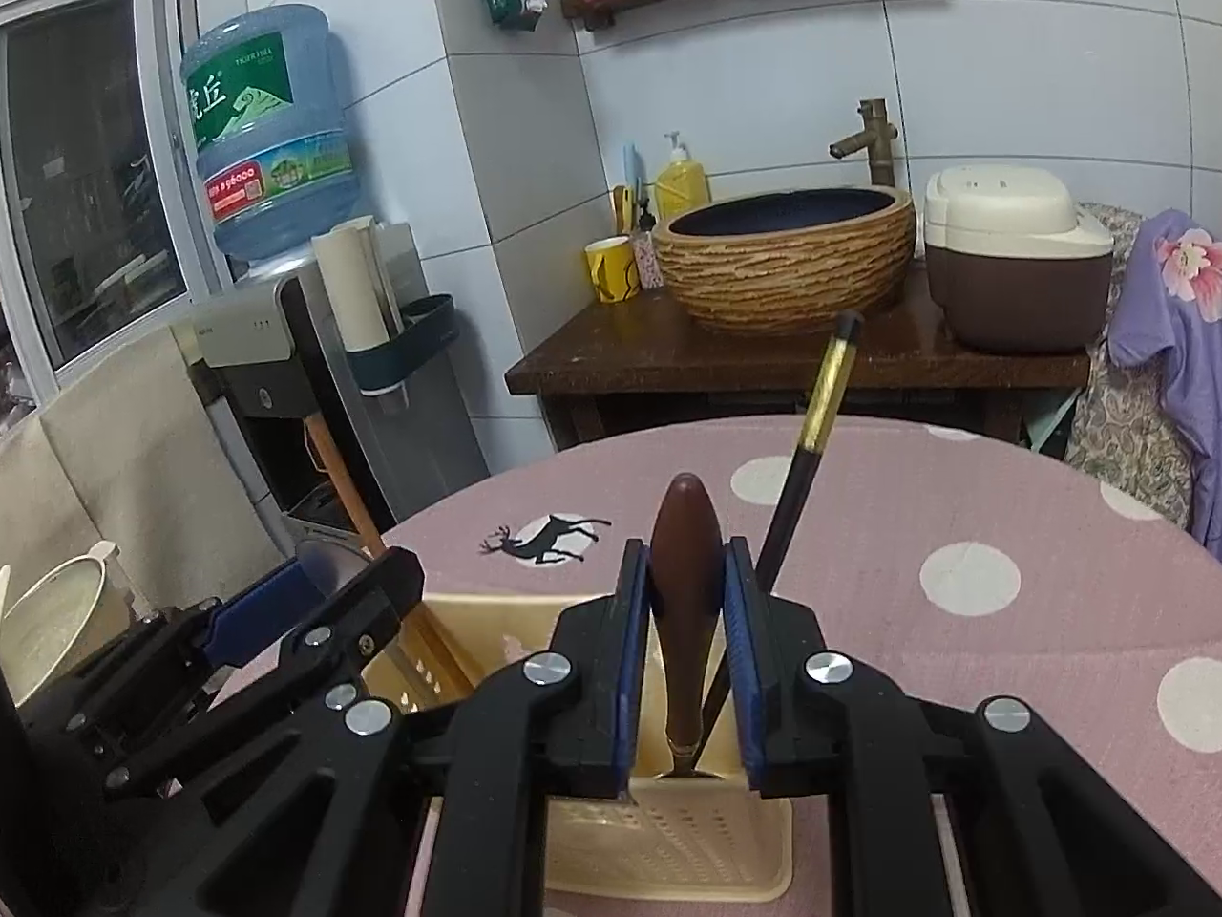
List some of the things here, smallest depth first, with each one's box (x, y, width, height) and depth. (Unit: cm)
- beige plastic basket: [366, 595, 426, 307], 14.9 cm
- brown wooden stick: [304, 413, 169, 284], 20.0 cm
- brown and white rice cooker: [924, 164, 189, 189], 52.3 cm
- blue water jug: [181, 5, 182, 259], 63.3 cm
- yellow pump bottle: [654, 131, 57, 91], 102.4 cm
- yellow mug: [584, 236, 58, 68], 102.9 cm

